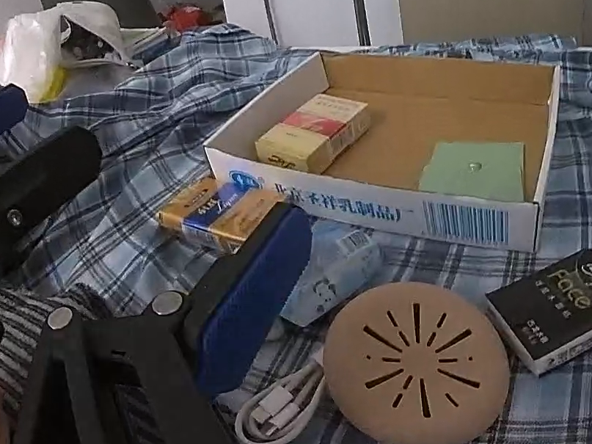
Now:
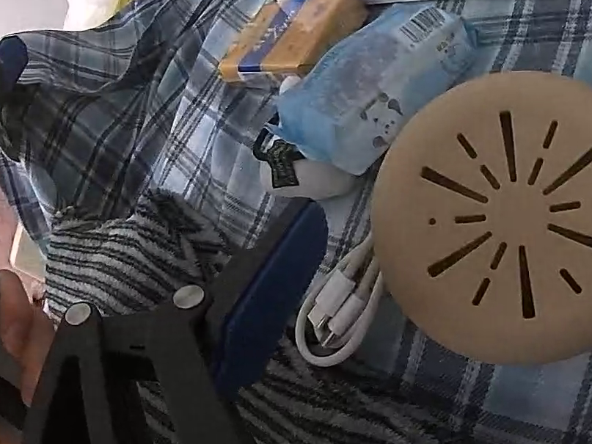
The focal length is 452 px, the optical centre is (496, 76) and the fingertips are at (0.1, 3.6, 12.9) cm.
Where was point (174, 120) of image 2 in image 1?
[93, 233]
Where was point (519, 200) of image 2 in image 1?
[421, 353]
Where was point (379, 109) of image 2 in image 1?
[323, 288]
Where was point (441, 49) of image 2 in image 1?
[364, 260]
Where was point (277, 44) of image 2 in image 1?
[223, 216]
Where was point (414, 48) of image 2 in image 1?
[349, 255]
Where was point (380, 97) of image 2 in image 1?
[324, 280]
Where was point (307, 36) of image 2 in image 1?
[252, 220]
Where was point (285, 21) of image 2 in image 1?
[228, 200]
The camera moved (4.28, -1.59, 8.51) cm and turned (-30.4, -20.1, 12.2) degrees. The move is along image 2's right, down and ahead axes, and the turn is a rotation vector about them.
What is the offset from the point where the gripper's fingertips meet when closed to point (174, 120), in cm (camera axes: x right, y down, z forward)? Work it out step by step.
Match in image 1: (93, 233)
Lens distortion: too large to triangulate
Depth by eye ≈ 25.6 cm
Right of the camera ≈ -22.5 cm
Down from the camera ≈ 3.1 cm
From the fingertips = (right, down, depth) − fingertips = (-22.5, 3.1, 25.6) − (0.1, 3.6, 12.9) = (-22.6, -0.5, 12.7) cm
Between the fingers? no
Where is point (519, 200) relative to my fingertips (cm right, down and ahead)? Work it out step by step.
Match in image 1: (421, 353)
Lens distortion: too large to triangulate
Depth by eye ≈ 11.0 cm
Right of the camera = (x − centre x) × depth ÷ focal length = (519 − 496) × 11.0 ÷ 452 = 0.6 cm
Down from the camera = (y − centre y) × depth ÷ focal length = (200 − 76) × 11.0 ÷ 452 = 3.0 cm
From the fingertips = (right, down, depth) − fingertips = (0.6, 3.0, 11.0) − (0.1, 3.6, 12.9) = (0.5, -0.6, -1.9) cm
Between the fingers? maybe
